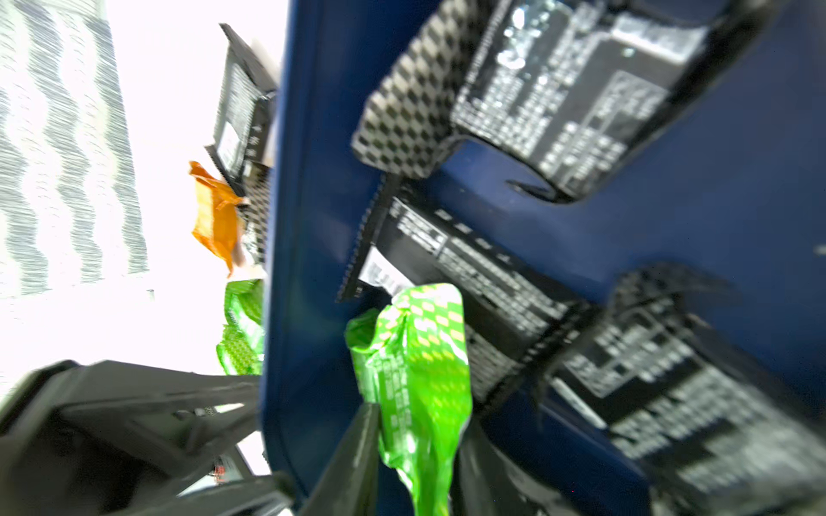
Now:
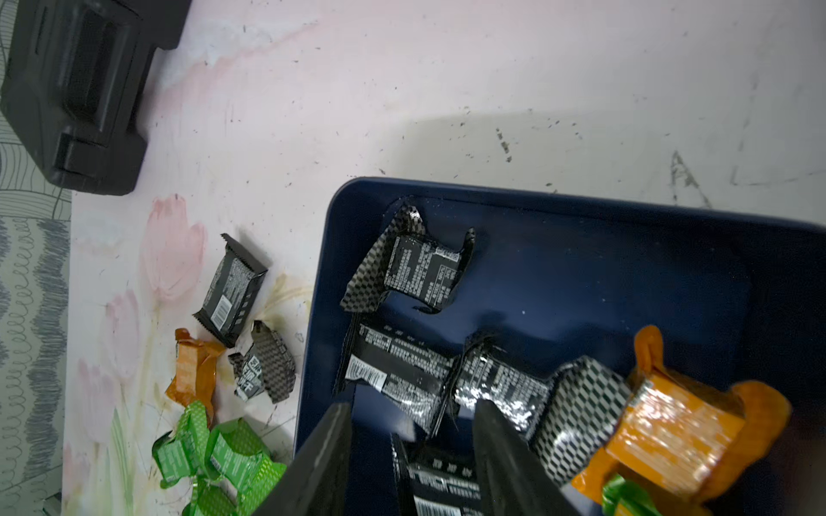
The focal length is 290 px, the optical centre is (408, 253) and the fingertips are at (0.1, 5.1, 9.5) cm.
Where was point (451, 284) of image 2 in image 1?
[636, 134]
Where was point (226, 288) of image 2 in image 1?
[230, 112]
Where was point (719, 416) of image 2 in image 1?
out of view
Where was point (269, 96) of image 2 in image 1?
out of view
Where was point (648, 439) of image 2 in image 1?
out of view
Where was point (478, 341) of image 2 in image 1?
[659, 294]
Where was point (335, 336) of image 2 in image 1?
[350, 208]
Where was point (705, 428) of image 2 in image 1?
out of view
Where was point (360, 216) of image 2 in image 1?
out of view
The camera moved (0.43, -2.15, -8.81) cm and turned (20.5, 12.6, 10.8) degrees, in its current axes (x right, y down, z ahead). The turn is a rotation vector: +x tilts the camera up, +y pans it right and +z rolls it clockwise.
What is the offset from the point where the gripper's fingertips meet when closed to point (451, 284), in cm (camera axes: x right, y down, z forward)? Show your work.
Same point in image 1: (636, 134)
Lens distortion: small
Without the rotation = (636, 134) rotated by (-20.5, -12.6, -10.8) degrees = (521, 224)
Shift in x = 521 - 451 = 70 px
Pixels from centre = 521 - 408 = 113 px
Depth = (focal length × move right - pixels from centre × move ahead) / shift = (290 × 0.43 - 113 × (-8.81)) / 70 = (124.7 - (-995.53)) / 70 = 1120.23 / 70 = 16.0 cm
Right of the camera = (x - centre x) × depth / focal length = (451 - 408) × 16.0 / 290 = 2.4 cm
Down from the camera = (y - centre y) × depth / focal length = (284 - 253) × 16.0 / 290 = 1.7 cm
Offset = (right, down, depth) - fingertips = (2.4, 1.7, 16.0) - (0.1, 5.1, 9.5) = (2.3, -3.4, 6.5) cm
If I closed now, would that point be between the fingertips? no
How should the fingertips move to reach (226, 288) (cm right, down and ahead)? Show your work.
Same point in image 1: (230, 112)
Lens distortion: small
Without the rotation = (230, 112) rotated by (-20.5, -12.6, -10.8) degrees = (132, 255)
Shift in x = 132 - 226 = -94 px
Pixels from centre = 132 - 408 = -276 px
Depth = (focal length × move right - pixels from centre × move ahead) / shift = (290 × 0.43 - (-276) × (-8.81)) / (-94) = (124.7 - 2431.56) / (-94) = -2306.86 / (-94) = 24.5 cm
Right of the camera ≈ -15.4 cm
Down from the camera ≈ 2.8 cm
Offset = (right, down, depth) - fingertips = (-15.4, 2.8, 24.5) - (0.1, 5.1, 9.5) = (-15.5, -2.3, 15.0) cm
If I closed now, would that point be between the fingertips? no
